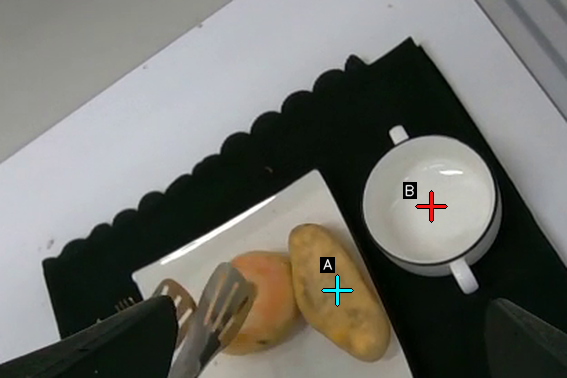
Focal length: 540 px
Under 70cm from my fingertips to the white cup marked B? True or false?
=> True.
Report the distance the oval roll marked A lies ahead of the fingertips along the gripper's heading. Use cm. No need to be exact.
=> 16
